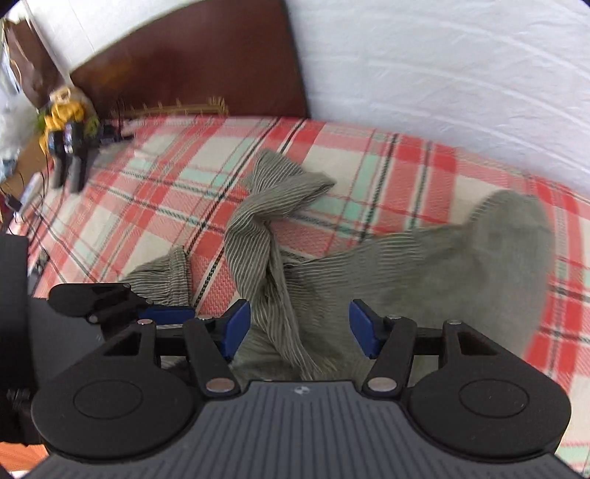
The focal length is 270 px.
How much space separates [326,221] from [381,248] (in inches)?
2.81

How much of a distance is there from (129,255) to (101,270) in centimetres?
6.8

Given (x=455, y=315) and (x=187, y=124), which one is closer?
(x=455, y=315)

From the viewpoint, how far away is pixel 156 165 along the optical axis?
44.5cm

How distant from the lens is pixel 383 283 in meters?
0.25

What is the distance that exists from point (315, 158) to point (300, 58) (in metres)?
0.15

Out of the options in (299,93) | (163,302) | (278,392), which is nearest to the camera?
(278,392)

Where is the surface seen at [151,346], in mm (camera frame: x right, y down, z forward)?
(-47, 30, 71)

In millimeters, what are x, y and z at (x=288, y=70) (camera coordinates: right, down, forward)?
(-29, -243, 331)

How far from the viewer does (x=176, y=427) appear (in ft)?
0.14

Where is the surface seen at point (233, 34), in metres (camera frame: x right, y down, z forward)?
(-0.106, -0.295, 0.298)

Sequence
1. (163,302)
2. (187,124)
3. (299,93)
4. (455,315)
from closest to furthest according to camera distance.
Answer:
1. (455,315)
2. (163,302)
3. (299,93)
4. (187,124)

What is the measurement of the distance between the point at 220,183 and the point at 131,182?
0.22 meters

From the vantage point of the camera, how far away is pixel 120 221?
396mm

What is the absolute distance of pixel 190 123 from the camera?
0.49 metres

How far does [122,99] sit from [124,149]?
0.458ft

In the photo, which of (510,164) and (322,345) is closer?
(322,345)

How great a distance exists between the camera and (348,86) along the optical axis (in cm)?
33.7

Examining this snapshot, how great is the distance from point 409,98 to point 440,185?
0.13 metres

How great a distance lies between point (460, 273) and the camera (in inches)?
8.95

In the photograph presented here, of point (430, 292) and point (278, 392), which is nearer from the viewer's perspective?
point (278, 392)

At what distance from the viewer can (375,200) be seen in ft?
1.00

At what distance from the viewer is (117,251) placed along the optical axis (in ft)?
1.19
